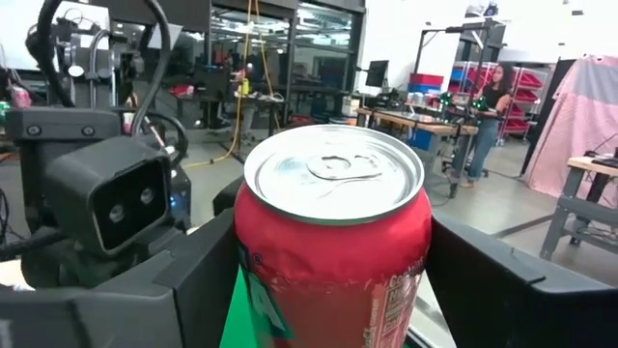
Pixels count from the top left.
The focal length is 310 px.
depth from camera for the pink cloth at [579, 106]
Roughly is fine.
Roughly 3.19 m from the viewpoint.
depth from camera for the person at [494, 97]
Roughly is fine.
Roughly 3.00 m from the viewpoint.
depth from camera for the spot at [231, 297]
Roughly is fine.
Roughly 0.09 m from the viewpoint.
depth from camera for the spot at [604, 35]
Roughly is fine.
Roughly 3.82 m from the viewpoint.
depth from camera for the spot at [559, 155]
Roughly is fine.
Roughly 3.34 m from the viewpoint.
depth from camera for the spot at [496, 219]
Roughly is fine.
Roughly 2.77 m from the viewpoint.
